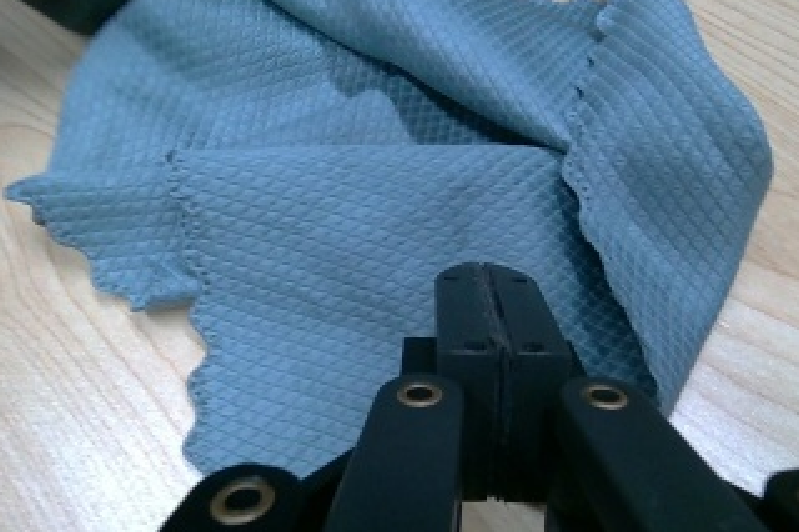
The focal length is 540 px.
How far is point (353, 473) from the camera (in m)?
0.057
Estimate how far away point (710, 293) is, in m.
0.100
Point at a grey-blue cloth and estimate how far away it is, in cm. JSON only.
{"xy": [325, 143], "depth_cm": 12.7}
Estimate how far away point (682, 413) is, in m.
0.106
